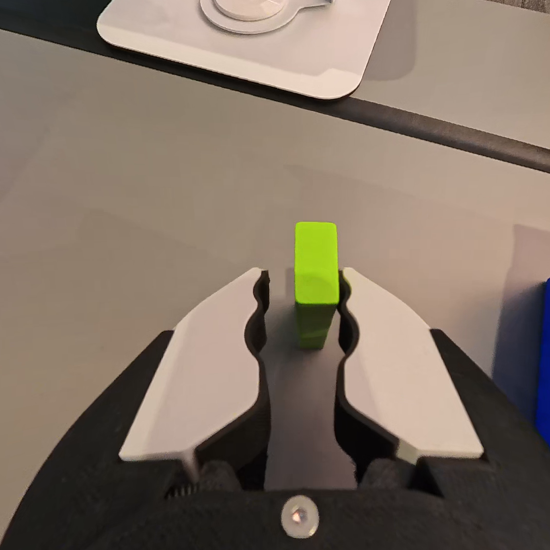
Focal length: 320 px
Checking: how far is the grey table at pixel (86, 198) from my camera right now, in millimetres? Around 235 millimetres
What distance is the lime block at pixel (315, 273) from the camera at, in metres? Around 0.106 metres
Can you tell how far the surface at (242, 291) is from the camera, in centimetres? Around 11.3 centimetres
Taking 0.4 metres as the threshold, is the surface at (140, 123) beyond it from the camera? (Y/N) N
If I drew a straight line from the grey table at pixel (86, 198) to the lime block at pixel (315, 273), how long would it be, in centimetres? Around 19.6 centimetres
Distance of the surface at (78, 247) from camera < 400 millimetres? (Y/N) Y
